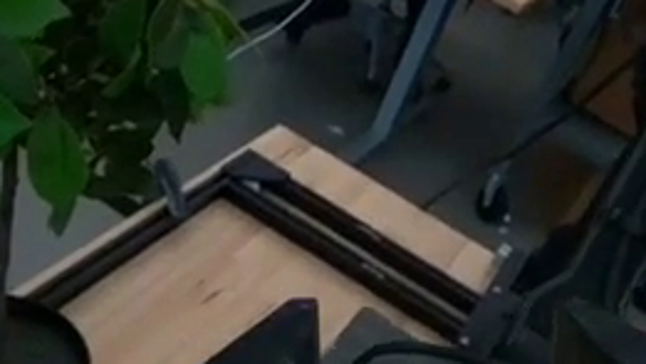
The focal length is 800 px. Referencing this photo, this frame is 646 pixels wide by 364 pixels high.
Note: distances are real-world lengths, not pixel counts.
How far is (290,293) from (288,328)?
28.81 inches

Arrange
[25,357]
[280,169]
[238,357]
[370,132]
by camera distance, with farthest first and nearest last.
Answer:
[370,132], [280,169], [25,357], [238,357]

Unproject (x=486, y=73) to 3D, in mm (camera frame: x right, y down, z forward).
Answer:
(757, -501, 3672)

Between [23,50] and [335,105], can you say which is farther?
[335,105]

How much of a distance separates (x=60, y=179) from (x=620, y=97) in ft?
8.378

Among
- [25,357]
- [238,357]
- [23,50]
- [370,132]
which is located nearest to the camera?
[238,357]

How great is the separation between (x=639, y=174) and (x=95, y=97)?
313 mm

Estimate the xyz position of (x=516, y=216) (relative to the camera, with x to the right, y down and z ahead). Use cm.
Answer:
(67.4, 12.1, 275.1)

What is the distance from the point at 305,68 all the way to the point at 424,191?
30.61 inches

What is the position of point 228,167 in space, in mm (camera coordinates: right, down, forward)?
(-107, -17, 933)

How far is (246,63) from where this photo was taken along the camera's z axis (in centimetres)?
305.4

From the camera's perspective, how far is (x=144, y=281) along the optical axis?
0.769 metres

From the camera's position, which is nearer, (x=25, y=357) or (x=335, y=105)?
(x=25, y=357)

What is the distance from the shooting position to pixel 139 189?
439mm

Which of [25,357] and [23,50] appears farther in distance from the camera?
[25,357]

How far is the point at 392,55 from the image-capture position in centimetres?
313.2

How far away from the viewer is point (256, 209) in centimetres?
90.3

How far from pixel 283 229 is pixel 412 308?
0.548 ft

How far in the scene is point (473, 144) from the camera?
309.5 cm

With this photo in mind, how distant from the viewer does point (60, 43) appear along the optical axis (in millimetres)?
372

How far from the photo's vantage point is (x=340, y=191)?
38.92 inches

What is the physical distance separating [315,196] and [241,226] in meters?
0.108

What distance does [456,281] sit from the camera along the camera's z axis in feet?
2.949
